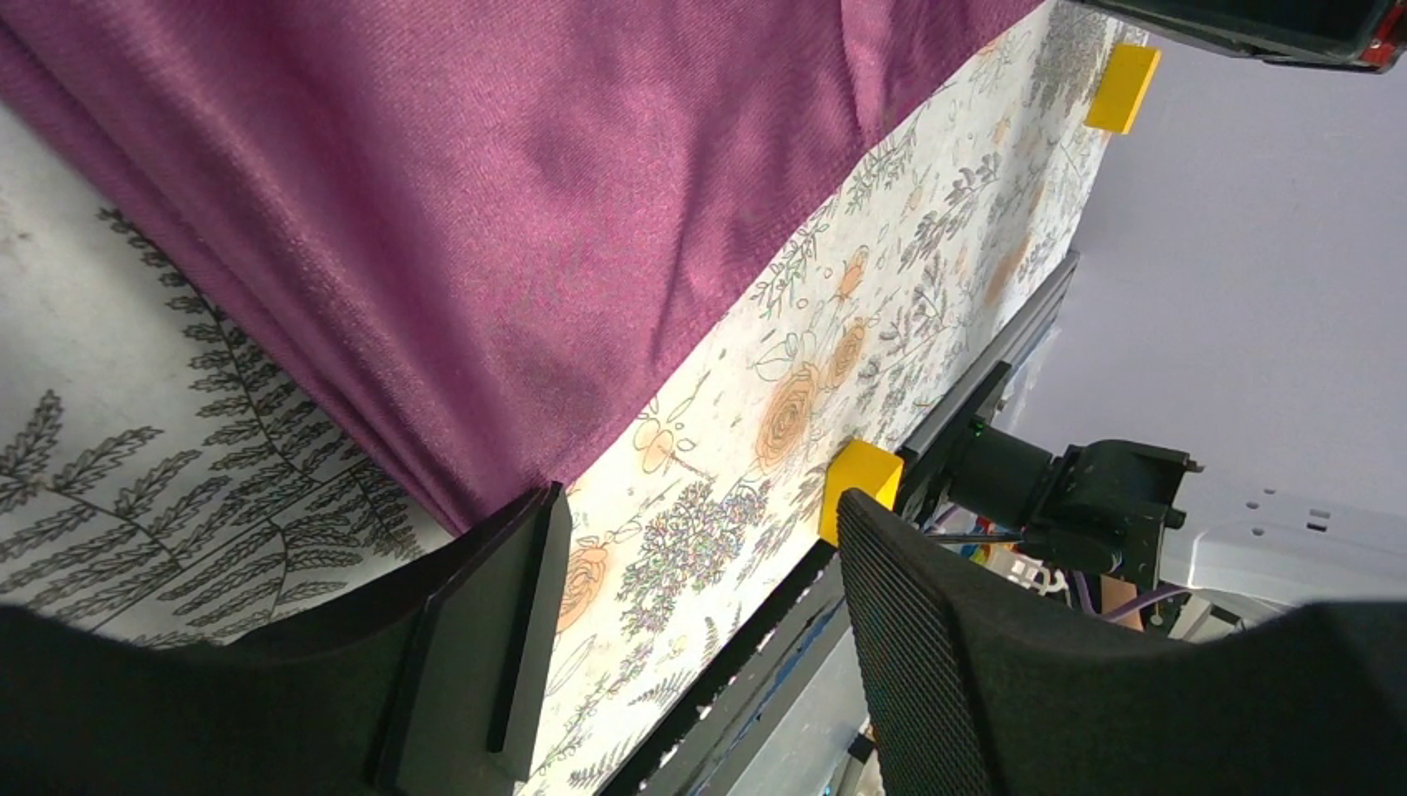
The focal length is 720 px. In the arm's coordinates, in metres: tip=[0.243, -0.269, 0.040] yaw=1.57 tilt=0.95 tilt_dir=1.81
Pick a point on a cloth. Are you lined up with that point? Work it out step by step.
Cloth: pixel (477, 194)
Where the gripper would land if it went straight down: (601, 443)
Offset right in the picture ≈ -0.019 m
Offset up in the picture ≈ 0.065 m
Picture right, in the arm's axes = (cos(yaw), sin(yaw)) = (cos(1.57), sin(1.57)) = (0.001, 1.000)
Picture up, in the arm's axes = (-sin(yaw), cos(yaw)) = (-1.000, 0.001)
Move = offset right * picture right + offset up * picture up = -0.019 * (0.001, 1.000) + 0.065 * (-1.000, 0.001) = (-0.065, -0.019) m
New position = tip + move = (0.243, -0.269) + (-0.065, -0.019) = (0.178, -0.288) m
Length of the move = sqrt((-0.065)^2 + (-0.019)^2) = 0.068 m
Lined up (within 0.02 m)? 0.068 >= 0.02, so no
